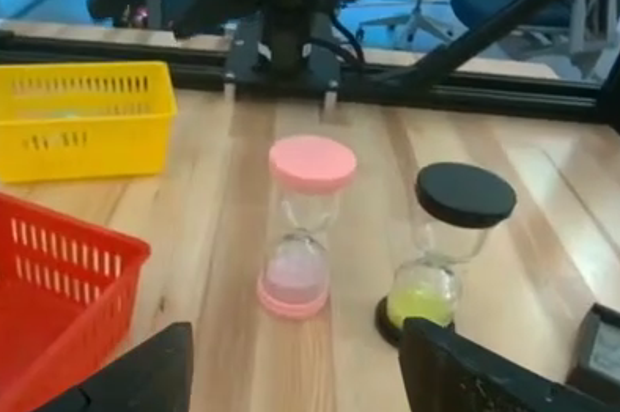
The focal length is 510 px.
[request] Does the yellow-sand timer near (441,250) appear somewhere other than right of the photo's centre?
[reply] no
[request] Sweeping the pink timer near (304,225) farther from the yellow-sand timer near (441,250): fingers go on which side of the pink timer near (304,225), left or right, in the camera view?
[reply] right
